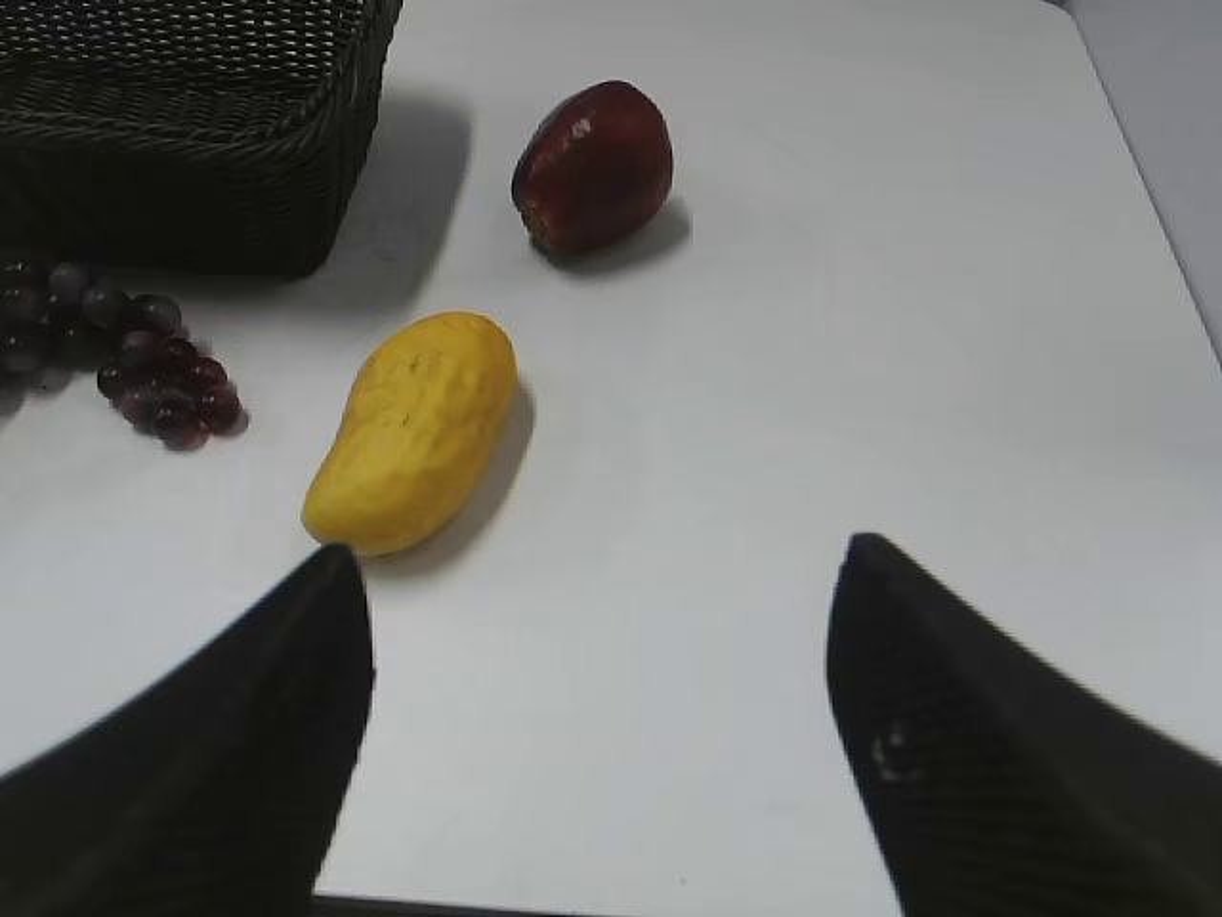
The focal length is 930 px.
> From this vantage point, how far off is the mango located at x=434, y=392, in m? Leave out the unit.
0.364
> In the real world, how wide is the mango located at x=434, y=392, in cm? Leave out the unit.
6.0
